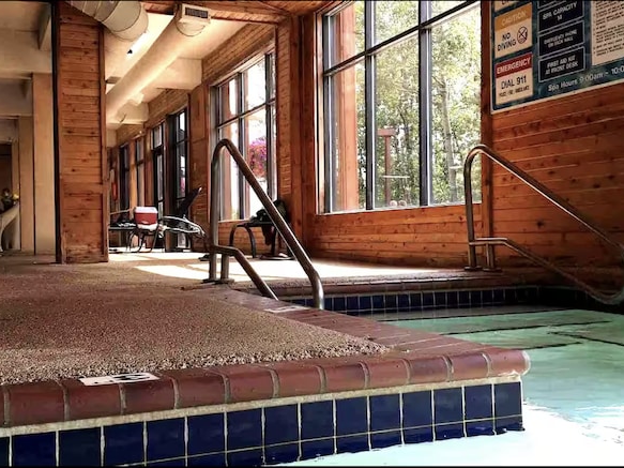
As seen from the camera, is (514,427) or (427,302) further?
(427,302)

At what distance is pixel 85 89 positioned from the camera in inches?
303

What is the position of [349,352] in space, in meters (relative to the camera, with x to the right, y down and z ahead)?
(0.10, 0.33, 1.97)

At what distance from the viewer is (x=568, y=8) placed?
5.15 metres

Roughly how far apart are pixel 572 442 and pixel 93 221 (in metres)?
6.60

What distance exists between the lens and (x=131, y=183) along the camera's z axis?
64.3 feet

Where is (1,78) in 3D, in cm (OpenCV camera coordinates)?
(-542, -271, 1250)

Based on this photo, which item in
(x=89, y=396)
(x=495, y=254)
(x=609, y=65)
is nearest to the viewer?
(x=89, y=396)

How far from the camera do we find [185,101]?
14.0 meters

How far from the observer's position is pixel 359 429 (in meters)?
1.76

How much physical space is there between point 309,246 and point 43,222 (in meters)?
4.14

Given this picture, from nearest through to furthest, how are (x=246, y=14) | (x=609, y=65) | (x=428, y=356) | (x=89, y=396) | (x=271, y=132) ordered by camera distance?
1. (x=89, y=396)
2. (x=428, y=356)
3. (x=609, y=65)
4. (x=246, y=14)
5. (x=271, y=132)

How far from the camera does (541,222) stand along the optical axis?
538 centimetres

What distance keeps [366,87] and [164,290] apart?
4.71 meters

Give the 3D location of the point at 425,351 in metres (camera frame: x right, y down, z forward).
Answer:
(0.31, 0.32, 1.97)

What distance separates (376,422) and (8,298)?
99.9 inches

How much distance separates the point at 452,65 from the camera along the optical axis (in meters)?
6.68

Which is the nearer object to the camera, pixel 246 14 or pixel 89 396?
pixel 89 396

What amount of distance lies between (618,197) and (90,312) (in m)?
3.40

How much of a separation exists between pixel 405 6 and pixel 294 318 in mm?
5294

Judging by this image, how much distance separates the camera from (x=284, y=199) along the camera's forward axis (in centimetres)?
973

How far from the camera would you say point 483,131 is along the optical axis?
605 centimetres
